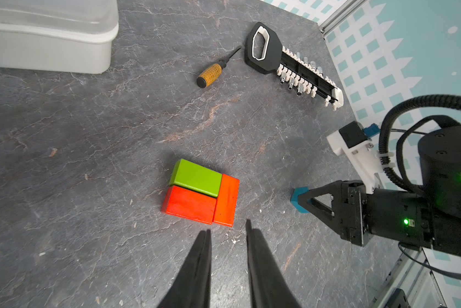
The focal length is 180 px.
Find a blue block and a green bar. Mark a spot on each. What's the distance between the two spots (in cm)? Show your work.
Blue block: pixel (301, 209), depth ~ 33.7 cm
Green bar: pixel (192, 176), depth ~ 22.9 cm
Difference across the image ~ 19.6 cm
Depth difference = 33.7 - 22.9 = 10.8 cm
Straight-line distance = sqrt(difference across the image**2 + depth difference**2) = sqrt(19.6**2 + 10.8**2) = 22.4 cm
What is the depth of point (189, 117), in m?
0.285
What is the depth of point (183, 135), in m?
0.271
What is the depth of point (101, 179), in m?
0.206
